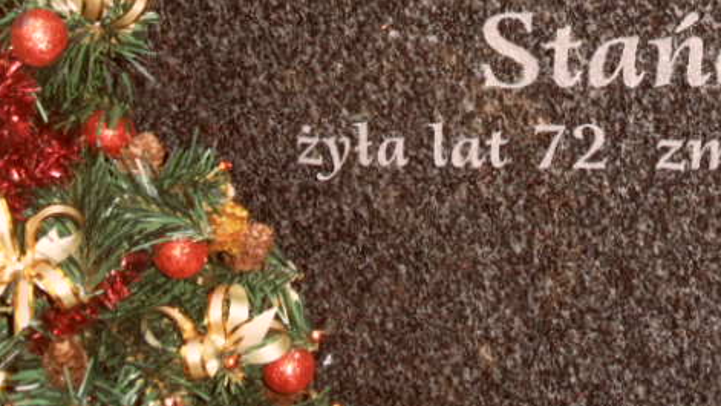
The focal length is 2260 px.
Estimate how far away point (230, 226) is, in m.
1.118
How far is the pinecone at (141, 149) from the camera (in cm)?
113.0
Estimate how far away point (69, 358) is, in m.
1.099
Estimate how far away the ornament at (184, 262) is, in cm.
111.0
